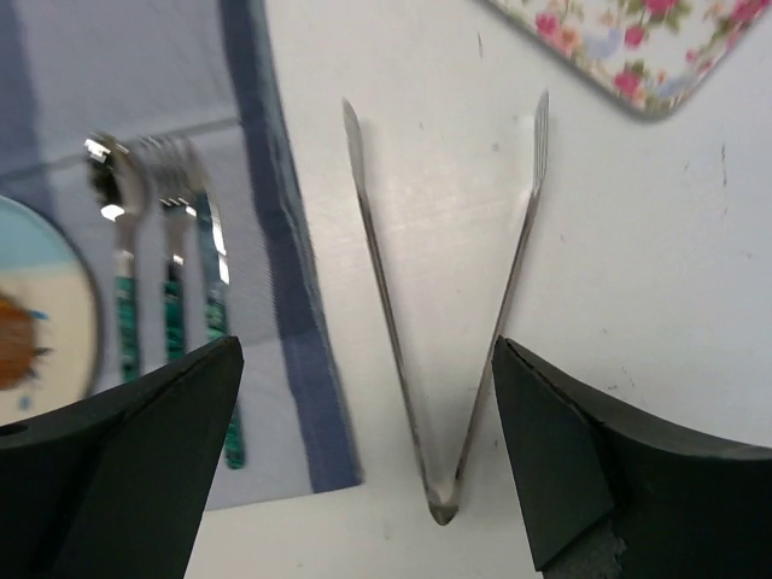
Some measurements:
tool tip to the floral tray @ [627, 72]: 10.7 inches
